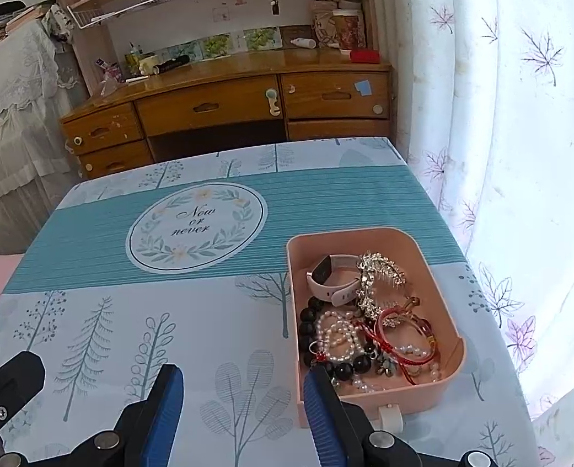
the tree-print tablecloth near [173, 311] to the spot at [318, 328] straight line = 0.15 m
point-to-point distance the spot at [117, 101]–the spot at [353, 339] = 1.14 m
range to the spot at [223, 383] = 0.26 m
